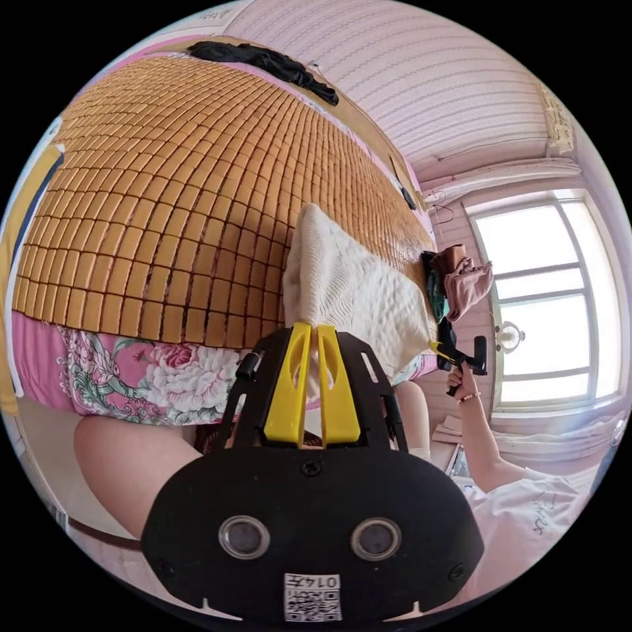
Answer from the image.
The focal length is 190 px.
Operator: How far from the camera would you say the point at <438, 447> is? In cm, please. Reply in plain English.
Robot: In this image, the depth of the point at <438, 447> is roughly 126.8cm.
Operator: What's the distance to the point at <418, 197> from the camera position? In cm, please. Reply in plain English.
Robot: The camera sees the point at <418, 197> at a depth of 127.0cm.
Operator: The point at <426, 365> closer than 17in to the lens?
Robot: Nope
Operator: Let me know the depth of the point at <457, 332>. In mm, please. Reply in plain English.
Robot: The camera is separated from the point at <457, 332> by 1624mm.
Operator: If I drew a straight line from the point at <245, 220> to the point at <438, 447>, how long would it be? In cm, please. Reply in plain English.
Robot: Measured point to point, the point at <245, 220> and the point at <438, 447> are 207.5cm apart.
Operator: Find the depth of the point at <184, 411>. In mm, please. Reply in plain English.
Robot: Along the camera's viewing axis, the point at <184, 411> is 186mm out.
